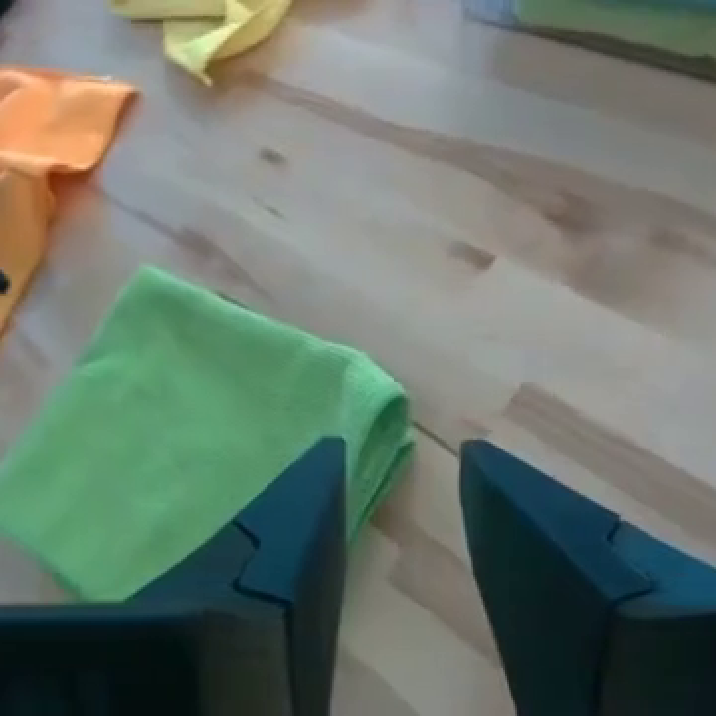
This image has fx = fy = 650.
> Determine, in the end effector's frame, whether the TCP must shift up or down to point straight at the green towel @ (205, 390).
down
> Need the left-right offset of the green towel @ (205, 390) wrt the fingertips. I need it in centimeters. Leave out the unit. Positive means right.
-8.4
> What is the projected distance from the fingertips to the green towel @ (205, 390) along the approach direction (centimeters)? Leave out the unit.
19.1
